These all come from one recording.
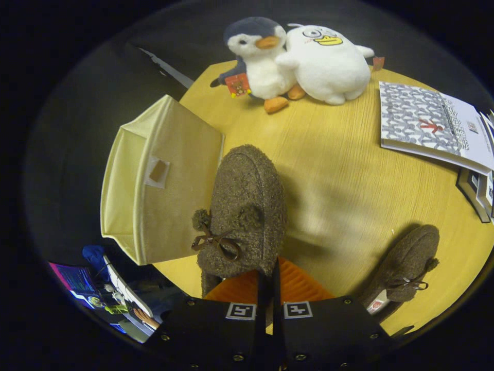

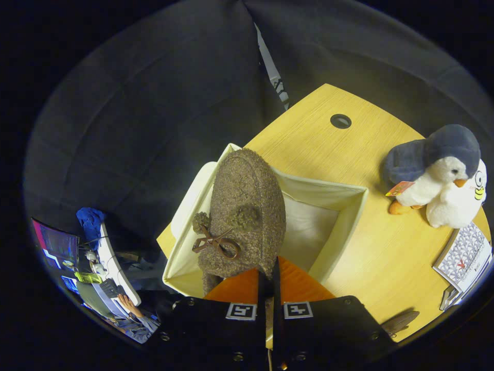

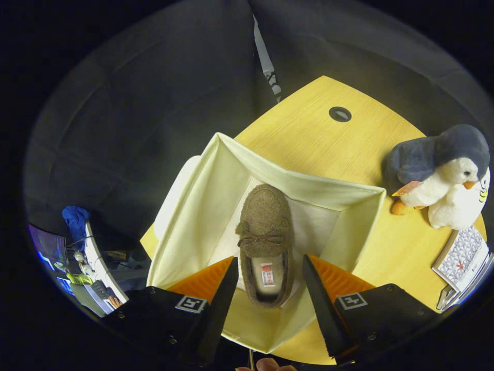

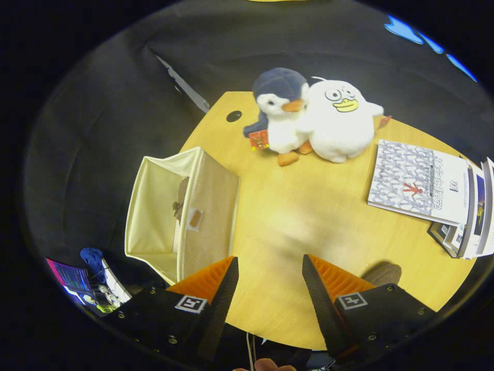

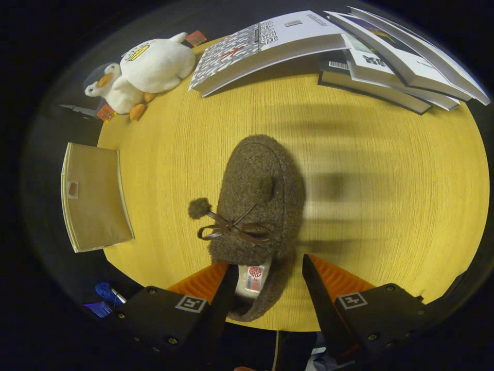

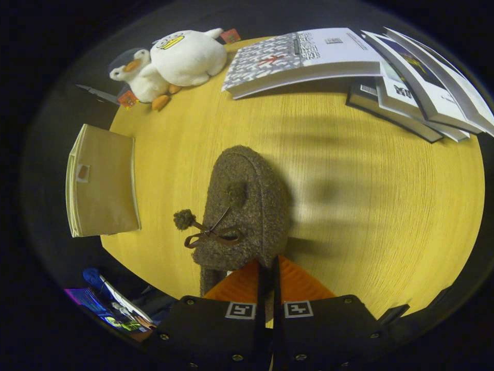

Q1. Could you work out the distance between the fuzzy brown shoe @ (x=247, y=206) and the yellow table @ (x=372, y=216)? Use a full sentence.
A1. The distance separating the fuzzy brown shoe @ (x=247, y=206) and the yellow table @ (x=372, y=216) is roughly 18 cm.

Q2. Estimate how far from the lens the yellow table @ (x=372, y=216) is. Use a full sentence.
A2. The yellow table @ (x=372, y=216) has a depth from the camera of 18 cm.

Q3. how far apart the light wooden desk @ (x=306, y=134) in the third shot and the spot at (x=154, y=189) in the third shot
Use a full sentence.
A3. The segment joining the light wooden desk @ (x=306, y=134) in the third shot and the spot at (x=154, y=189) in the third shot has a length of 81 cm.

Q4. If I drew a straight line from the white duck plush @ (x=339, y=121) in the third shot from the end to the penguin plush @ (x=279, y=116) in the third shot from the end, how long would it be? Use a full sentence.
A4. The distance separating the white duck plush @ (x=339, y=121) in the third shot from the end and the penguin plush @ (x=279, y=116) in the third shot from the end is roughly 11 cm.

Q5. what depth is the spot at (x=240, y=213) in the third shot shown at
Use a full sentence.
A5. Measured from the camera, the spot at (x=240, y=213) in the third shot shown is 32 cm away.

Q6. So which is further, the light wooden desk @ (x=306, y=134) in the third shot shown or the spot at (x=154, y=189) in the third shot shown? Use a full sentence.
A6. Checking the light wooden desk @ (x=306, y=134) in the third shot shown against the spot at (x=154, y=189) in the third shot shown, the farther from the camera turns out to be the spot at (x=154, y=189) in the third shot shown.

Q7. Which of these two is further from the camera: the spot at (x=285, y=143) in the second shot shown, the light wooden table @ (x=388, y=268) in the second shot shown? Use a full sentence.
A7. Depth comparison of the spot at (x=285, y=143) in the second shot shown and the light wooden table @ (x=388, y=268) in the second shot shown: the farther is the spot at (x=285, y=143) in the second shot shown.

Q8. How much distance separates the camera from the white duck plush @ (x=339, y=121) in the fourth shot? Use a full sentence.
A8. The white duck plush @ (x=339, y=121) in the fourth shot sits 24 cm from the camera.

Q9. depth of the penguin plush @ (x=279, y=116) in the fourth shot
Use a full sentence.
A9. The scene depth at the penguin plush @ (x=279, y=116) in the fourth shot is 27 cm.

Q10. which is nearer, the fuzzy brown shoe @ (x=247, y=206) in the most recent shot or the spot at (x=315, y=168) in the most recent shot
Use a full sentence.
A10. Of the fuzzy brown shoe @ (x=247, y=206) in the most recent shot and the spot at (x=315, y=168) in the most recent shot, the shallower in depth is the fuzzy brown shoe @ (x=247, y=206) in the most recent shot.

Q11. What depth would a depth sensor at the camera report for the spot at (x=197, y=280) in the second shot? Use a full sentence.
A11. Along the camera's viewing axis, the spot at (x=197, y=280) in the second shot is 26 cm out.

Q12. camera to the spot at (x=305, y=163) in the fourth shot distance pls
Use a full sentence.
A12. The depth of the spot at (x=305, y=163) in the fourth shot is 38 cm.

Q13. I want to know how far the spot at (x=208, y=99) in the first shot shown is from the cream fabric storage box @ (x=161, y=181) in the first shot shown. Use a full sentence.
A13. The vector from the spot at (x=208, y=99) in the first shot shown to the cream fabric storage box @ (x=161, y=181) in the first shot shown has a length of 36 cm.

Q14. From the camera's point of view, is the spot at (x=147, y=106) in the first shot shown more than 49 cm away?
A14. Yes.

